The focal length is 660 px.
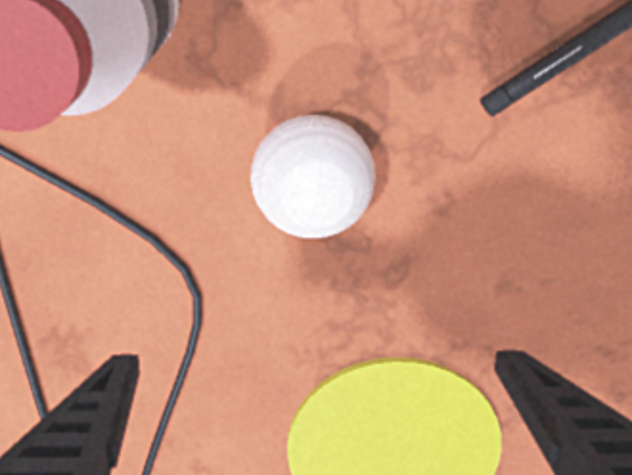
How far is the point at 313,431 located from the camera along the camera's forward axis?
0.338m

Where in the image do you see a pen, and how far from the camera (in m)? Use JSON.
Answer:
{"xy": [596, 35], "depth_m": 0.259}

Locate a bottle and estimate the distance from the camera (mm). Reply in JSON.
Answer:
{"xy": [52, 43], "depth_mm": 129}

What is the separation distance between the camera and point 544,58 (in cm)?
26.4

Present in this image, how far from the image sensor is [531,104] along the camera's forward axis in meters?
0.278

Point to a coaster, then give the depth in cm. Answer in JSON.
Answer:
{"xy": [393, 445], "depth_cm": 34.5}

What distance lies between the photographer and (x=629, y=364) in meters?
0.338

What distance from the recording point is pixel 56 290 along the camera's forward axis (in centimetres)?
29.8

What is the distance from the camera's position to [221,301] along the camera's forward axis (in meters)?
0.307

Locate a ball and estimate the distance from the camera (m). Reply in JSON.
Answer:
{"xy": [313, 177], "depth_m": 0.234}
